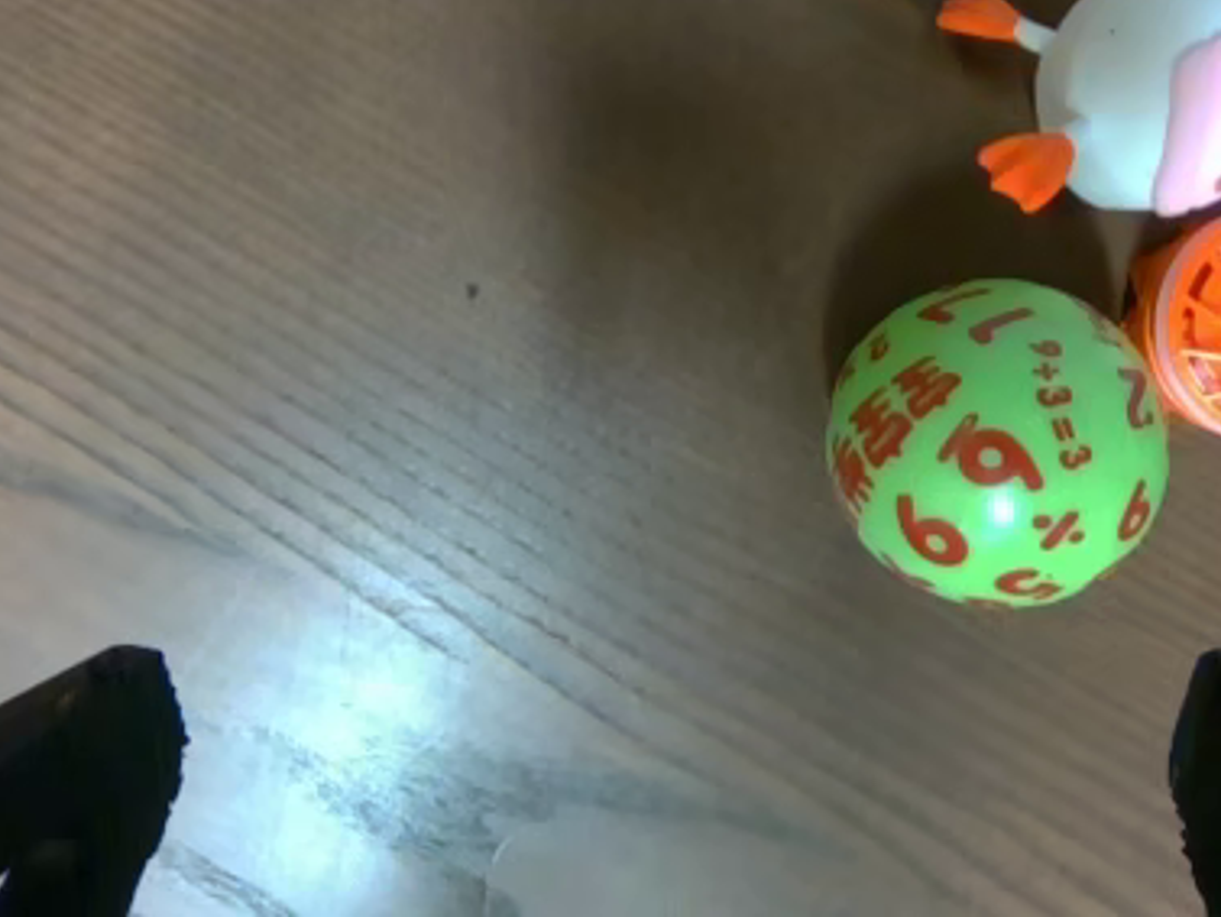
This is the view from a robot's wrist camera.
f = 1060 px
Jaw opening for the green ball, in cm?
About 6.0 centimeters.
